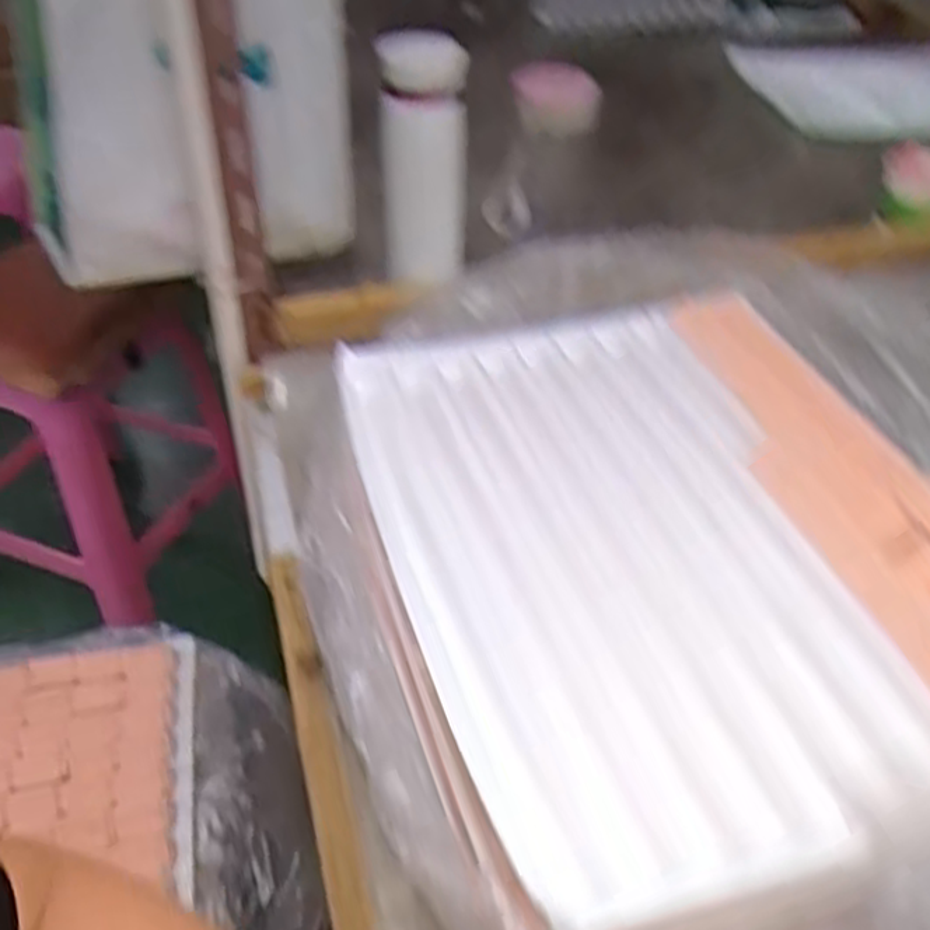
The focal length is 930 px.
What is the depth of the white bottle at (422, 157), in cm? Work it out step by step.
Endpoints: (421, 28), (435, 283)
True span ~ 23.2 cm
Span in pixels = sqrt((435 - 421)**2 + (283 - 28)**2) = 255 px
Distance = focal length * true span / span in pixels = 930 * 23.2 / 255 = 84.6 cm
